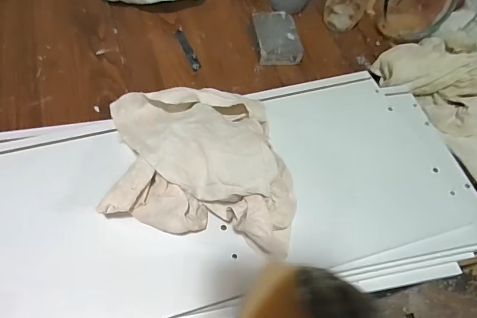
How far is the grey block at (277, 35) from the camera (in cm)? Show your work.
Endpoints: (277, 11), (277, 65)
True span ≈ 8.9 cm
Span in pixels = 65 - 11 = 54 px
Focal length ≈ 340 px
Depth = focal length * true span / span in pixels = 340 * 8.9 / 54 = 56.0 cm
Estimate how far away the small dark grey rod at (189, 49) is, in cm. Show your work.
Endpoints: (176, 29), (198, 70)
True span ≈ 7.6 cm
Span in pixels = sqrt((198 - 176)^2 + (70 - 29)^2) = 47 px
Depth = focal length * true span / span in pixels = 340 * 7.6 / 47 = 55.0 cm
